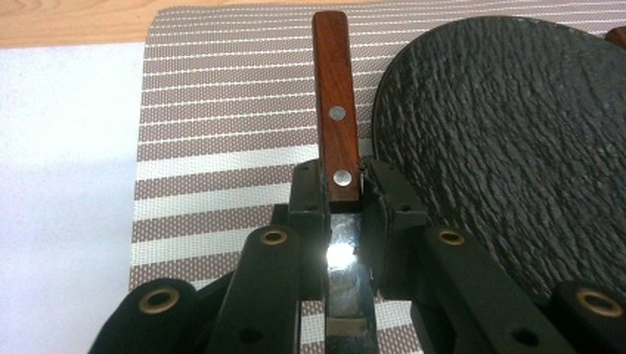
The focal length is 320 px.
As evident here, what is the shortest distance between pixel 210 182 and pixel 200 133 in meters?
0.032

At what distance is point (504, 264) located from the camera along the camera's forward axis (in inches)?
5.95

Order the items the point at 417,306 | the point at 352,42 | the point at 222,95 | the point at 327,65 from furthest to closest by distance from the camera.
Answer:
the point at 352,42 > the point at 222,95 > the point at 327,65 > the point at 417,306

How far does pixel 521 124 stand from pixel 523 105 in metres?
0.016

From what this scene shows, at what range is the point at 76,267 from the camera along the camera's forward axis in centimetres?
14.7

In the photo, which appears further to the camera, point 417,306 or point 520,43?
point 520,43

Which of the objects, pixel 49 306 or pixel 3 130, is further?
pixel 3 130

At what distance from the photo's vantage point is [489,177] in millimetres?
174

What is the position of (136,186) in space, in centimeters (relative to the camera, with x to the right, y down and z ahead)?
(-9.2, 0.5, 16.7)

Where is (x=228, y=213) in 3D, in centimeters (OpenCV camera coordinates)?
(-4.4, 1.8, 16.4)

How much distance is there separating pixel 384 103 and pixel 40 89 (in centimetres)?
20.3

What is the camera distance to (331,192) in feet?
0.298

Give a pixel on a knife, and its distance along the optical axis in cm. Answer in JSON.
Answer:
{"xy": [338, 111], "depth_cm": 10.0}

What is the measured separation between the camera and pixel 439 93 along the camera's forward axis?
190 millimetres

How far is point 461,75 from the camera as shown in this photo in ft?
0.649

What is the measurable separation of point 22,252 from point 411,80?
217mm

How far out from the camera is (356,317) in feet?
0.261

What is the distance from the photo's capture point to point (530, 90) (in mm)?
202
